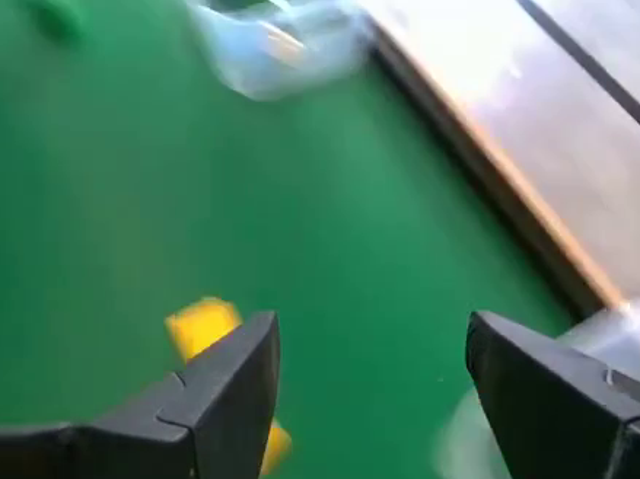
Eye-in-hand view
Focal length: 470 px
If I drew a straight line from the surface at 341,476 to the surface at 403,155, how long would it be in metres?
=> 0.238 m
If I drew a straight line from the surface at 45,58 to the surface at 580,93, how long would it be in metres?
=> 1.690 m
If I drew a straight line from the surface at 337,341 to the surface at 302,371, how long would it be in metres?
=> 0.030 m
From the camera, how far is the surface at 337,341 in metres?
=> The camera is 0.307 m from the surface at 337,341.
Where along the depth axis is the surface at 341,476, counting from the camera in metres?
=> Depth: 0.269 m.
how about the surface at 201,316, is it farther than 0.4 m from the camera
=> No
